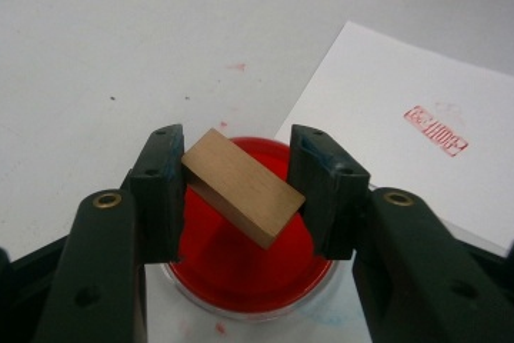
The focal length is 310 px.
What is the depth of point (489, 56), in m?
0.185
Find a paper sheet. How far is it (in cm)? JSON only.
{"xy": [420, 110], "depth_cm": 16.9}
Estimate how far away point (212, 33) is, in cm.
20.2
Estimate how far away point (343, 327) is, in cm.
12.2
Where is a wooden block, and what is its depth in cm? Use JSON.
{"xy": [240, 189], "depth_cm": 8.7}
